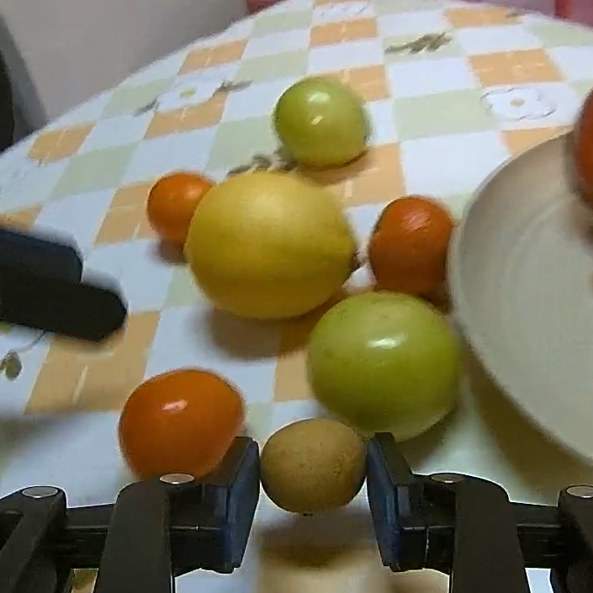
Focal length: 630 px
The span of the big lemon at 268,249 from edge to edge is 5.9cm.
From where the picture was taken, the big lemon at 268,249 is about 21.4cm away.
